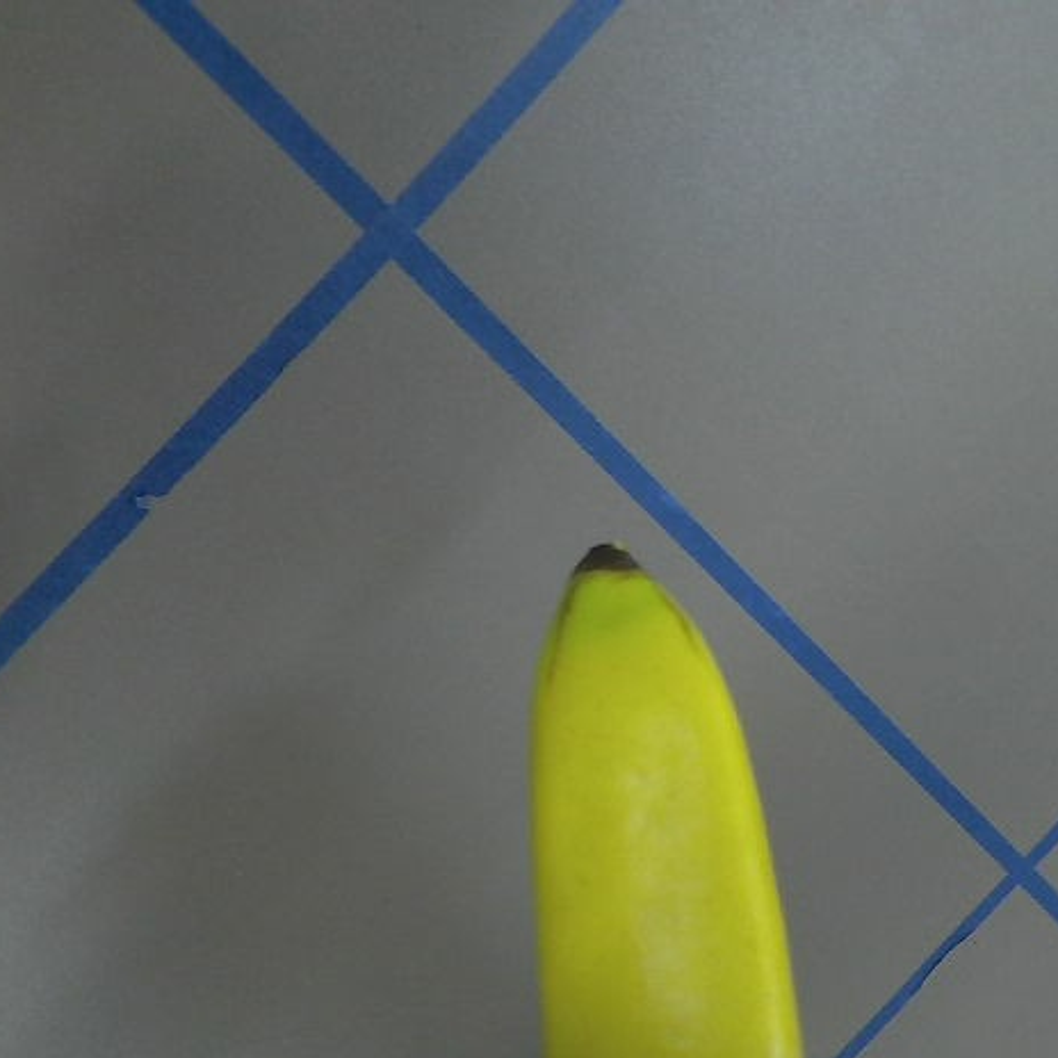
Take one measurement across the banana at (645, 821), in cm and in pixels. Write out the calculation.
Actual span ≈ 3.3 cm
Opposite edges: (534, 826), (762, 817)
Apparent span = √((762 − 534)² + (826 − 817)²) = 228 px
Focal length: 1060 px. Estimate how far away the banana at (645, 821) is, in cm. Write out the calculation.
Depth = focal length × actual span ÷ apparent span = 1060 × 3.3 ÷ 228 = 15.3 cm
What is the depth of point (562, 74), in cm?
30.5
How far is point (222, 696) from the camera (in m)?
0.332
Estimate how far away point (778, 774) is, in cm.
41.9
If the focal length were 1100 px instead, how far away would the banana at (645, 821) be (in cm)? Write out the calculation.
Depth = focal length × actual span ÷ apparent span = 1100 × 3.3 ÷ 228 = 15.9 cm
